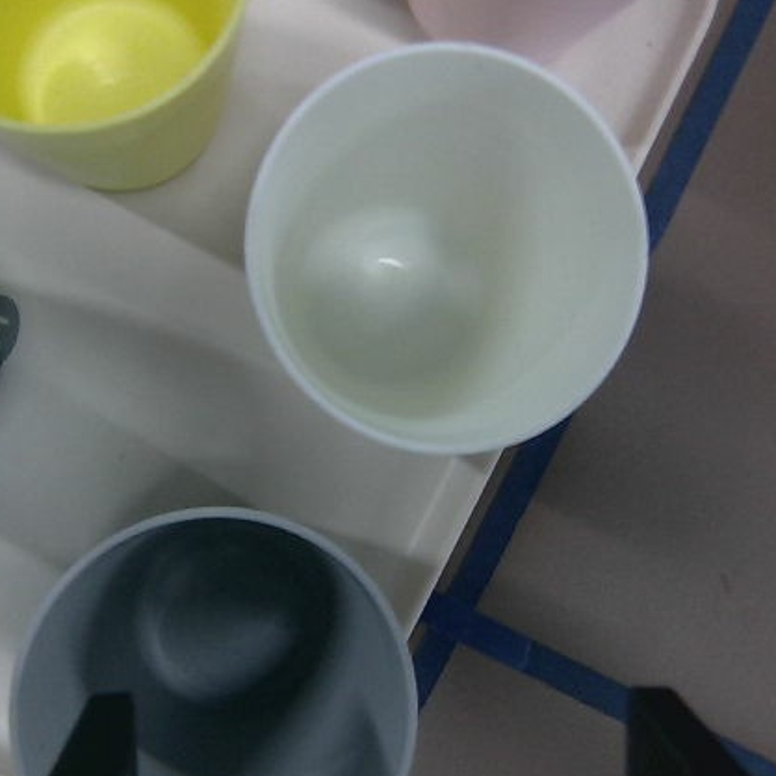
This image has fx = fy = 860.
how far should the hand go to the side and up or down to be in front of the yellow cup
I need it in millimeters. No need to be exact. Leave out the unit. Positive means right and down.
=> [-73, -143]
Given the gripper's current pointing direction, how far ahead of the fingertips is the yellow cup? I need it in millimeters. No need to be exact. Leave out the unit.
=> 92
